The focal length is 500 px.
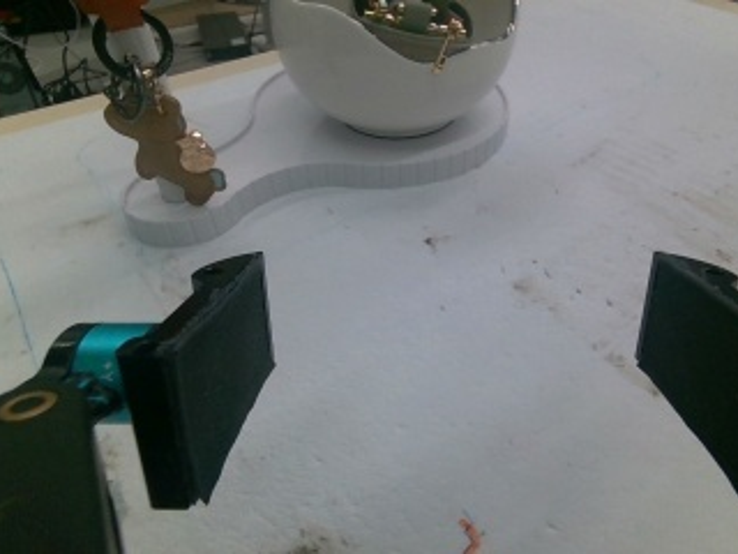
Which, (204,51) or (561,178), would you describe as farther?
(204,51)

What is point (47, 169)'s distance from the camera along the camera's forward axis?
0.307 metres

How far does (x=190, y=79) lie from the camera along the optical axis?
1.446 ft

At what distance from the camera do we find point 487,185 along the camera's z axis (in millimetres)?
279

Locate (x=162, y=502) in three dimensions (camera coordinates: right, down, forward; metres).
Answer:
(-0.030, 0.033, 0.075)

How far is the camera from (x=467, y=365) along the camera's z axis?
0.194 metres

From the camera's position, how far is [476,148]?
288 mm

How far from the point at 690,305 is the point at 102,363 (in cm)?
9.9

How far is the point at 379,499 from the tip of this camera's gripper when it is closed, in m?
0.081

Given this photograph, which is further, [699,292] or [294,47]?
[294,47]

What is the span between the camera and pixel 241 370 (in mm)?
91

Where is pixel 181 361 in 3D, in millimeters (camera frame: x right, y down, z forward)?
(-26, 12, 72)

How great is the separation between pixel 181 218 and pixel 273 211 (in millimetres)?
46

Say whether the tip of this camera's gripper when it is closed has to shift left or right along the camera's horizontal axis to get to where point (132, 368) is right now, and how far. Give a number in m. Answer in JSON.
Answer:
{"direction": "left", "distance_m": 0.051}

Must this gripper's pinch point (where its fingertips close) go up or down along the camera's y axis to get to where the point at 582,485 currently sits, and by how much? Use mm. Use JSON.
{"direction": "down", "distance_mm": 61}

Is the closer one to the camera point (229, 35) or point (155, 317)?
point (155, 317)

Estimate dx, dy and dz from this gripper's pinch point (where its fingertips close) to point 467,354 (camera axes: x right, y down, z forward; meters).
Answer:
(0.020, 0.023, 0.086)

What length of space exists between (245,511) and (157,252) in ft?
0.455

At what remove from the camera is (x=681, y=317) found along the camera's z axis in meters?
0.088

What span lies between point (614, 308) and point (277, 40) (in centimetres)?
21.6

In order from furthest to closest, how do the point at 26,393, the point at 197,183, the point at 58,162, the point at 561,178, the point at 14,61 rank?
1. the point at 14,61
2. the point at 58,162
3. the point at 561,178
4. the point at 197,183
5. the point at 26,393

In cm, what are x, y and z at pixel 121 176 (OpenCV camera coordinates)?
(-14.2, -5.8, 29.9)

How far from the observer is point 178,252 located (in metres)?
0.249

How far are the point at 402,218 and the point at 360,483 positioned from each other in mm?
140

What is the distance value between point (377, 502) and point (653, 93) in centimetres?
36.3

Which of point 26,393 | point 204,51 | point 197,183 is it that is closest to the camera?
point 26,393

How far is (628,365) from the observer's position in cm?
19.0
